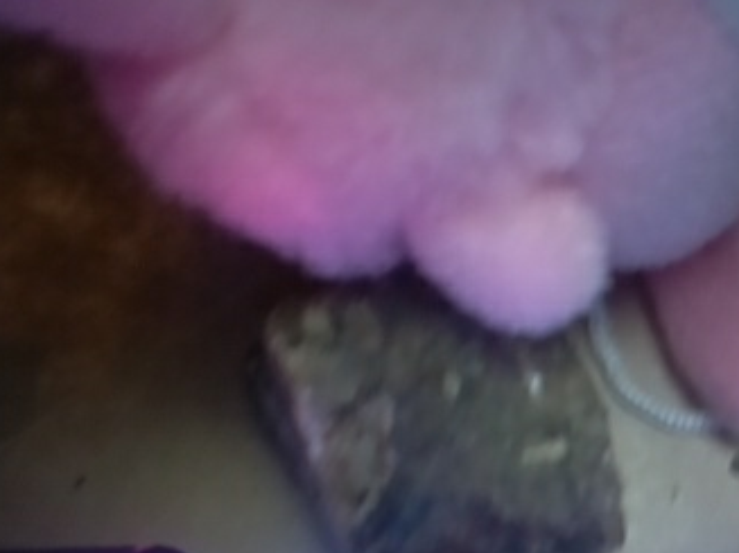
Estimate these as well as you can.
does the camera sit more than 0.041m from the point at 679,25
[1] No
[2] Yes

2

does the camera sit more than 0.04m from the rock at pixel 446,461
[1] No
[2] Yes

2

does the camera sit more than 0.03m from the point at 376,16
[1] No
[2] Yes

2

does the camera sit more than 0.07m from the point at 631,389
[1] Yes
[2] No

1

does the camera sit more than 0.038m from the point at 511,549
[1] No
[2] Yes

2

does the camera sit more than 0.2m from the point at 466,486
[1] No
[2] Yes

1

